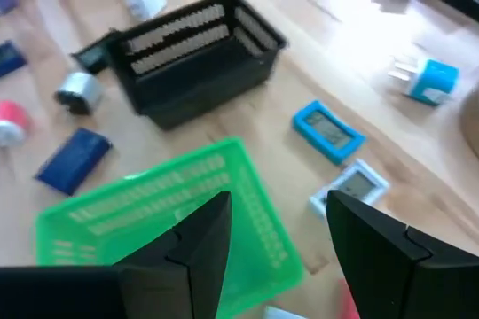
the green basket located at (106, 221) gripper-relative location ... left 13 cm, then down 7 cm, then forward 10 cm
